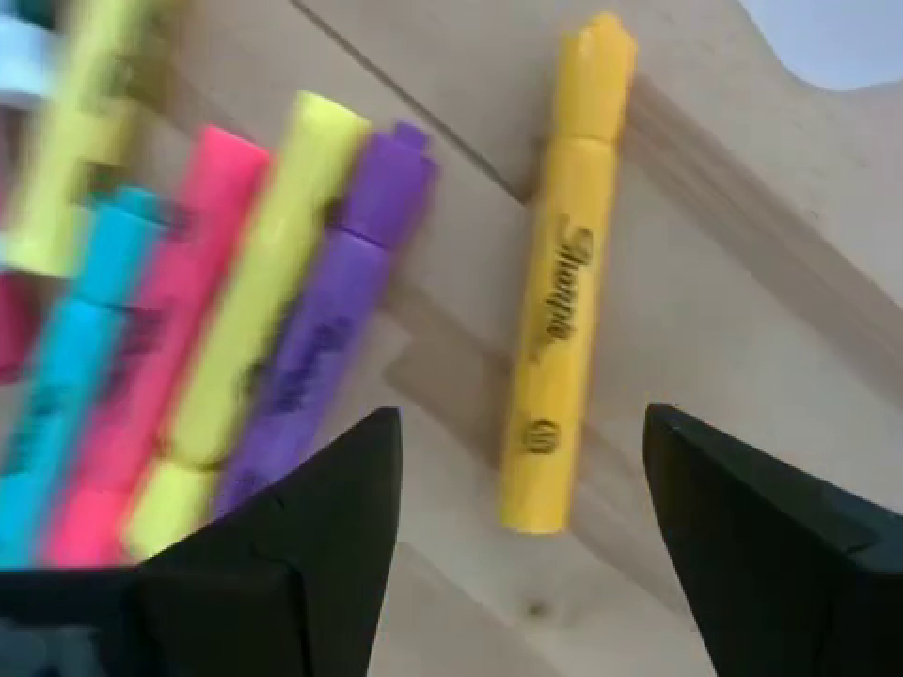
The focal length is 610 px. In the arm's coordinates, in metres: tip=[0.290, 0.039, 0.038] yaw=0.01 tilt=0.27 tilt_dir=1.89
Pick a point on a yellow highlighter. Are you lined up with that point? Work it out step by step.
Yellow highlighter: pixel (544, 420)
Where the gripper would land: (533, 399)
Error right in the picture ≈ 0.003 m
Error up in the picture ≈ -0.004 m
Picture right, in the arm's axes = (cos(yaw), sin(yaw)) = (cos(0.01), sin(0.01)) = (1.000, 0.010)
Picture up, in the arm's axes = (-sin(yaw), cos(yaw)) = (-0.010, 1.000)
Move = error right × picture right + error up × picture up = 0.003 × (1.000, 0.010) + (-0.004) × (-0.010, 1.000) = (0.003, -0.004) m
Target = tip + move = (0.290, 0.039) + (0.003, -0.004) = (0.293, 0.035) m
Distance to move = √(0.003² + (-0.004)²) = 0.005 m
Lined up (within 0.02 m)? 0.005 < 0.02, so yes
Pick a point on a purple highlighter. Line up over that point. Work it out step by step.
Purple highlighter: pixel (394, 170)
Where the gripper would land: (533, 399)
Error right in the picture ≈ -0.031 m
Error up in the picture ≈ 0.053 m
Picture right, in the arm's axes = (cos(yaw), sin(yaw)) = (cos(0.01), sin(0.01)) = (1.000, 0.010)
Picture up, in the arm's axes = (-sin(yaw), cos(yaw)) = (-0.010, 1.000)
Move = error right × picture right + error up × picture up = -0.031 × (1.000, 0.010) + 0.053 × (-0.010, 1.000) = (-0.032, 0.053) m
Target = tip + move = (0.290, 0.039) + (-0.032, 0.053) = (0.258, 0.092) m
Distance to move = √((-0.032)² + 0.053²) = 0.062 m
Lined up before moving (within 0.02 m)? 0.062 ≥ 0.02, so no
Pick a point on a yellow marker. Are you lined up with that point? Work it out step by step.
Yellow marker: pixel (326, 130)
Where the gripper would land: (533, 399)
Error right in the picture ≈ -0.047 m
Error up in the picture ≈ 0.062 m
Picture right, in the arm's axes = (cos(yaw), sin(yaw)) = (cos(0.01), sin(0.01)) = (1.000, 0.010)
Picture up, in the arm's axes = (-sin(yaw), cos(yaw)) = (-0.010, 1.000)
Move = error right × picture right + error up × picture up = -0.047 × (1.000, 0.010) + 0.062 × (-0.010, 1.000) = (-0.048, 0.062) m
Target = tip + move = (0.290, 0.039) + (-0.048, 0.062) = (0.242, 0.101) m
Distance to move = √((-0.048)² + 0.062²) = 0.078 m
Lined up (within 0.02 m)? 0.078 ≥ 0.02, so no
